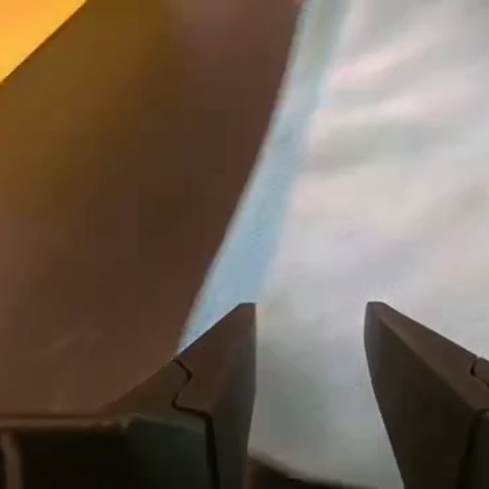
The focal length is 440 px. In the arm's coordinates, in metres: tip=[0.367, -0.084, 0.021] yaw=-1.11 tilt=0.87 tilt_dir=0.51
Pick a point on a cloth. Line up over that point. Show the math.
Cloth: at (486, 190)
Where the gripper would land: (311, 360)
Gap right in the picture: about 0.066 m
Gap up in the picture: about 0.059 m
Picture right, in the arm's axes = (cos(yaw), sin(yaw)) = (cos(-1.11), sin(-1.11)) = (0.445, -0.896)
Picture up, in the arm's axes = (-sin(yaw), cos(yaw)) = (0.896, 0.445)
Move = gap right * picture right + gap up * picture up = 0.066 * (0.445, -0.896) + 0.059 * (0.896, 0.445) = (0.082, -0.033) m
Goal = tip + move = (0.367, -0.084) + (0.082, -0.033) = (0.449, -0.117) m
Distance to move = sqrt(0.082^2 + (-0.033)^2) = 0.088 m
Lined up before moving (within 0.02 m)? 0.088 >= 0.02, so no
